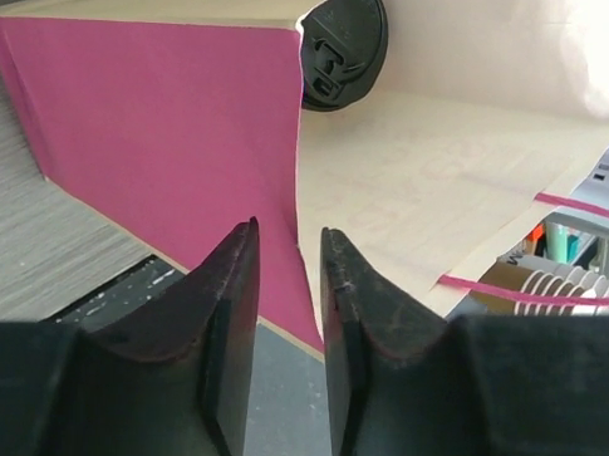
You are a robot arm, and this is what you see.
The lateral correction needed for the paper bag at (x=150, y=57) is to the left.
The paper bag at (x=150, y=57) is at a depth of 16.5cm.
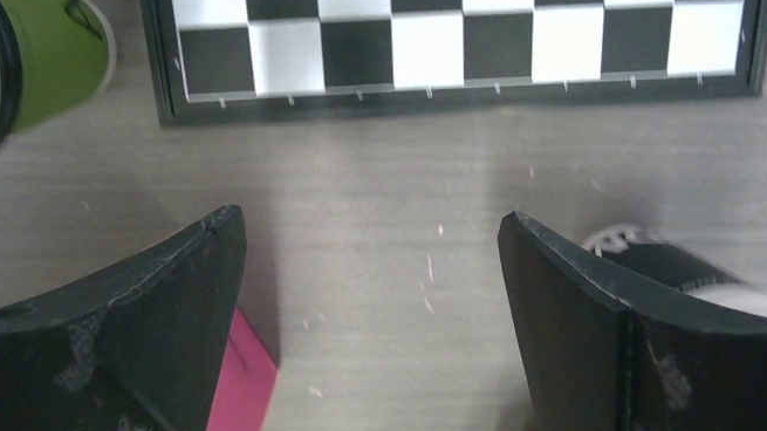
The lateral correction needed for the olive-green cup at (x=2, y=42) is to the left.
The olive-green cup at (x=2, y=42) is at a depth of 16.8cm.
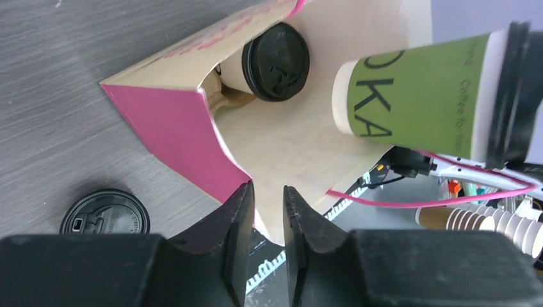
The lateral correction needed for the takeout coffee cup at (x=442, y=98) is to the right.
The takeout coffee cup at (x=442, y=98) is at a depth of 15.9cm.
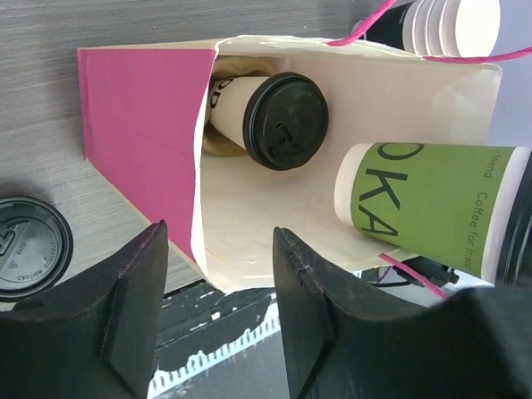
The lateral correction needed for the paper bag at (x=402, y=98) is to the right.
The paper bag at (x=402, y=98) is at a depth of 27.9cm.
